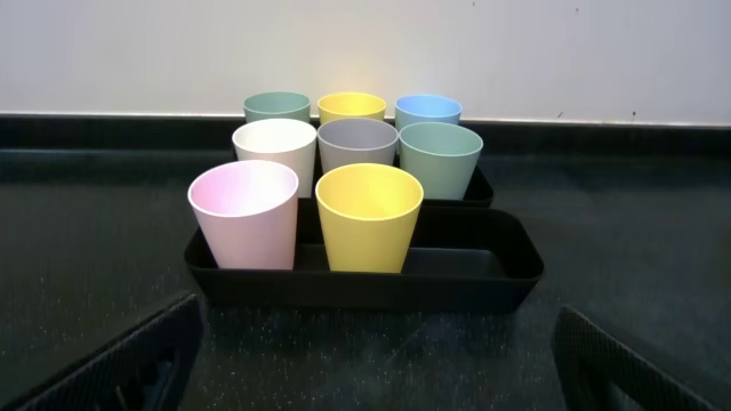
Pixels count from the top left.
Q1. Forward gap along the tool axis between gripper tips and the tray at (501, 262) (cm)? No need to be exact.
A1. That'd be 20 centimeters.

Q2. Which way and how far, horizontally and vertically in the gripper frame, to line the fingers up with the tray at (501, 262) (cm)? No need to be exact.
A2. The in-plane displacement from the gripper axis to the tray at (501, 262) amounts to 11 centimeters to the right and 11 centimeters down.

